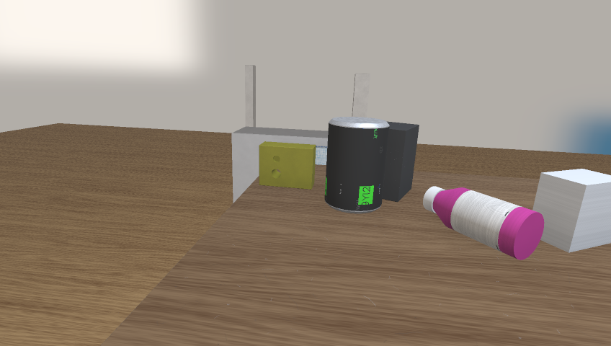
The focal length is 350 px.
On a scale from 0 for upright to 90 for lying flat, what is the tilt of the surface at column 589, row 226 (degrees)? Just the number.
0

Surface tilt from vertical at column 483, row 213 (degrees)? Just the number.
34

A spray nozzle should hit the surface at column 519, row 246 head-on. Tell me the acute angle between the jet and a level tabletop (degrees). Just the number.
0

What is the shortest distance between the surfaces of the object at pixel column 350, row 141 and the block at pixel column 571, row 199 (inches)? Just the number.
6.4

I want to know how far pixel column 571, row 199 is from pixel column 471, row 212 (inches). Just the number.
3.7

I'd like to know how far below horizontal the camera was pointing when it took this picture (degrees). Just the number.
16

